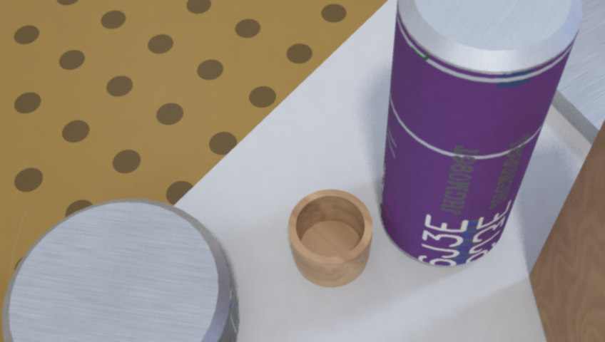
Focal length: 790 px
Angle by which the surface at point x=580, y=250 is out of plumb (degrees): 0
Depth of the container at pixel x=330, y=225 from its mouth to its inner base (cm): 2
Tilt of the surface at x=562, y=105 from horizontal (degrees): 90
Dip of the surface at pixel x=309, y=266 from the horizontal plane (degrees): 89
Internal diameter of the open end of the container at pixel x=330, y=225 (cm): 3
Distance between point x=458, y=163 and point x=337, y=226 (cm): 9
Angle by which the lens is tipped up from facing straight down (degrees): 32
